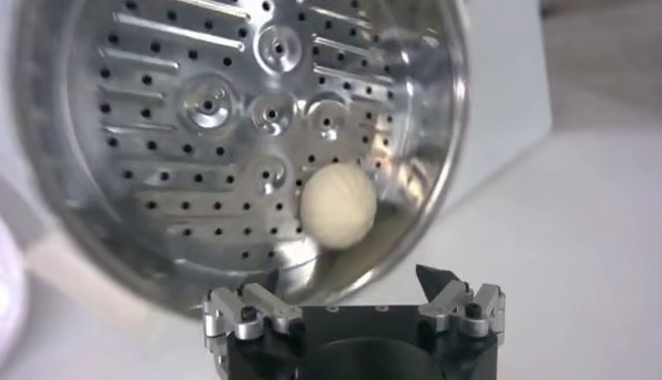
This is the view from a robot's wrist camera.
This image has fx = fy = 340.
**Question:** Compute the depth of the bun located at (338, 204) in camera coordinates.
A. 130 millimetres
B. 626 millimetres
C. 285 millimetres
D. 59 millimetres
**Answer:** C

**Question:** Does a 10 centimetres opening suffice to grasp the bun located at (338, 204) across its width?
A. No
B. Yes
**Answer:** B

